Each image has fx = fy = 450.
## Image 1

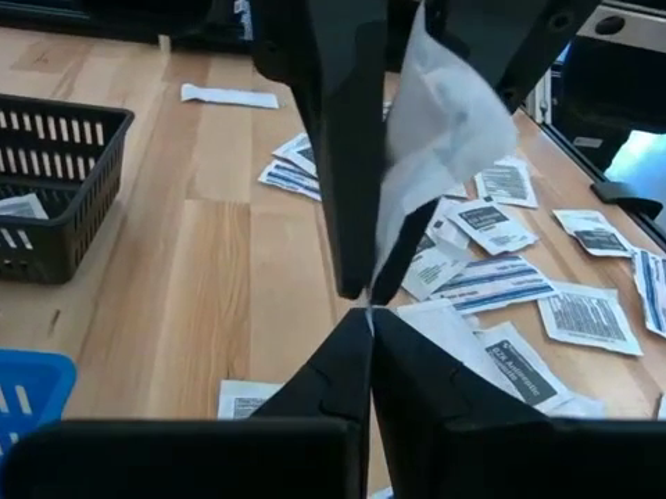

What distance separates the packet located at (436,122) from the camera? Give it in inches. 3.5
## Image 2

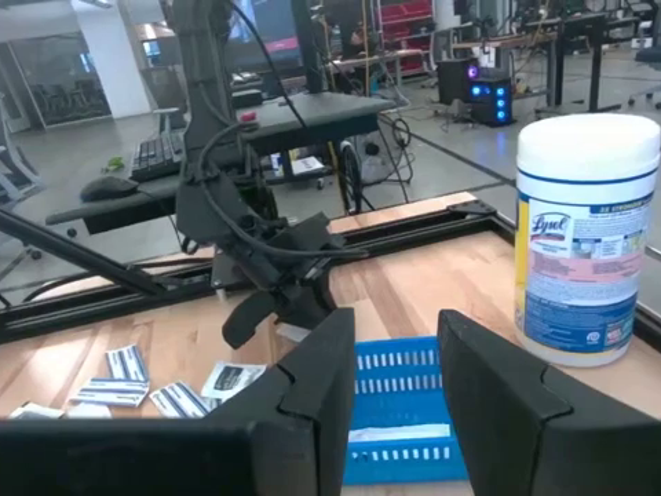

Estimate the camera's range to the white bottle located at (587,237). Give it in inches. 13.6
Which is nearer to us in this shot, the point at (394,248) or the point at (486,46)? point at (394,248)
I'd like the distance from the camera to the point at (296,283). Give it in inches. 18.9
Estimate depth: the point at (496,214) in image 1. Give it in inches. 13.7
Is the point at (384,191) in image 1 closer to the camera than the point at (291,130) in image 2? Yes.
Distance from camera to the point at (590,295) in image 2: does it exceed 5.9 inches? Yes.
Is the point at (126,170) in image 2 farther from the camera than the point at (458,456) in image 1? Yes.
